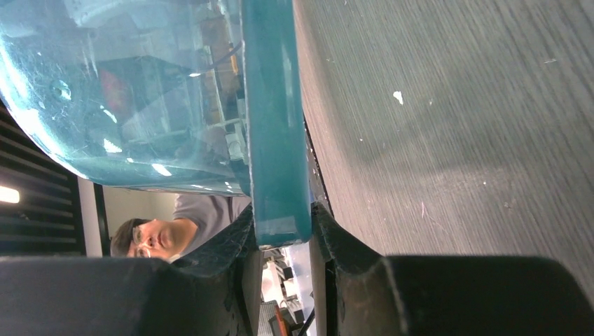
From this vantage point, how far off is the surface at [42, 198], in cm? 284.5 cm.
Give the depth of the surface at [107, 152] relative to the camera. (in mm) 156 mm.
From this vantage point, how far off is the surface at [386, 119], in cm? 18.7 cm.
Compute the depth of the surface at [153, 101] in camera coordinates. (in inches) 5.8 in.
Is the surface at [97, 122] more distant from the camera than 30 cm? Nope.
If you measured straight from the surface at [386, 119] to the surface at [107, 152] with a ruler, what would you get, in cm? 15.9 cm.
